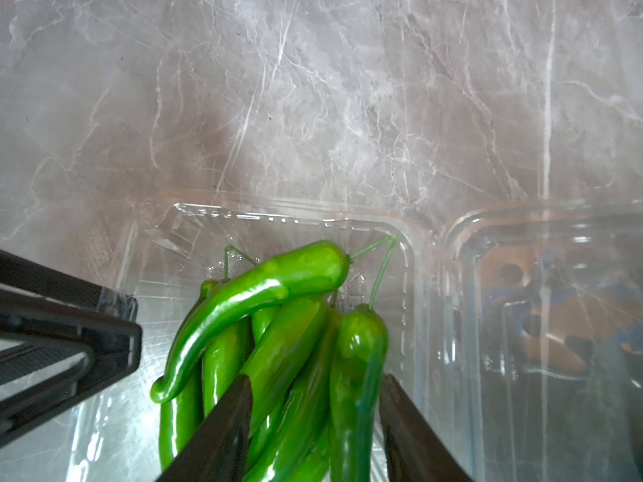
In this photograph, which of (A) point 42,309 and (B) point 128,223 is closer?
(A) point 42,309

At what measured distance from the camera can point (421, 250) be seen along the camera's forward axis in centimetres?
17.3

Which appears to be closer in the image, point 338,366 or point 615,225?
point 338,366

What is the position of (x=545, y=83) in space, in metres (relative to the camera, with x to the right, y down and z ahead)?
(0.164, -0.108, 0.201)

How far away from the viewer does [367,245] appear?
0.17 metres

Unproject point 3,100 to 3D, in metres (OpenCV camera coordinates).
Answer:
(-0.239, -0.098, 0.194)

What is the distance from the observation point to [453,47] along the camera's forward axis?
207 millimetres

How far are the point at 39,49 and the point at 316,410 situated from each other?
31.6 cm

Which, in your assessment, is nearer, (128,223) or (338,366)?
(338,366)

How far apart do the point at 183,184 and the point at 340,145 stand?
11.0 cm

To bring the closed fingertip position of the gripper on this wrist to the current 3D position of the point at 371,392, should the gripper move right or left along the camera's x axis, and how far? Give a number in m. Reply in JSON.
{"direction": "right", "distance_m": 0.023}

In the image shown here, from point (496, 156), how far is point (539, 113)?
4.8 cm

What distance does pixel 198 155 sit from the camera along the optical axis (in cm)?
18.6

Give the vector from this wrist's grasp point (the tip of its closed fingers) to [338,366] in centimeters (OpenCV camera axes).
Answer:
(0.9, 0.3, 2.4)

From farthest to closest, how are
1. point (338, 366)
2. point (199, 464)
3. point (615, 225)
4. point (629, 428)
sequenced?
point (615, 225)
point (629, 428)
point (338, 366)
point (199, 464)

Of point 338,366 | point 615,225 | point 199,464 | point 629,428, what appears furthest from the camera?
point 615,225

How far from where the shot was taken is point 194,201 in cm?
17.8

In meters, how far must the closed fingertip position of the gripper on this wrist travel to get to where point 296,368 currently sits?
0.03

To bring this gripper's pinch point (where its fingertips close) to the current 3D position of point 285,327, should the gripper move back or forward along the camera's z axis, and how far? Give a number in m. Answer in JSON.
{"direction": "forward", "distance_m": 0.025}

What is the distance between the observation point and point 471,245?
17.4cm

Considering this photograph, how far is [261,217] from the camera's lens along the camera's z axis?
176 mm

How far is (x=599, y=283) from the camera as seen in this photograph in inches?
6.67

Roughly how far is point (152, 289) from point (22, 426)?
9.9 cm

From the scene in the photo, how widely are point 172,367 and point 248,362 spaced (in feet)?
0.12

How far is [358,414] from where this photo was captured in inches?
4.53

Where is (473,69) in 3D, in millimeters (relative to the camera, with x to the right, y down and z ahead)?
(113, -120, 203)

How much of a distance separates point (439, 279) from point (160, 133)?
0.693 ft
